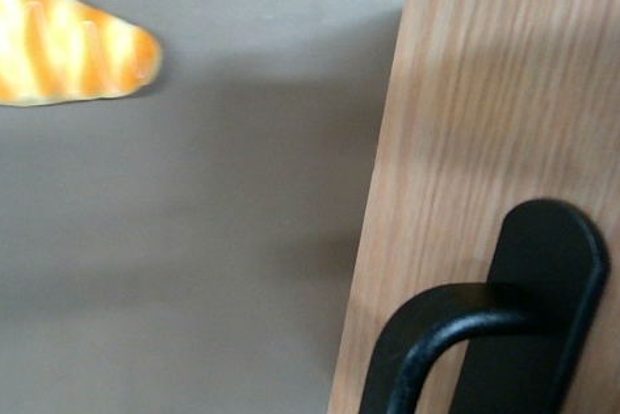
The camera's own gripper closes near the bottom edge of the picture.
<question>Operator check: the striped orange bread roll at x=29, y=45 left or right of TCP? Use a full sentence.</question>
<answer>Relative to the gripper, the striped orange bread roll at x=29, y=45 is on the left.</answer>
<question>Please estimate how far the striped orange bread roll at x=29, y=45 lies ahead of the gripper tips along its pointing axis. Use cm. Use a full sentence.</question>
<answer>Depth-wise, along the approach, the striped orange bread roll at x=29, y=45 lies in front of the fingers by 13.9 centimetres.</answer>
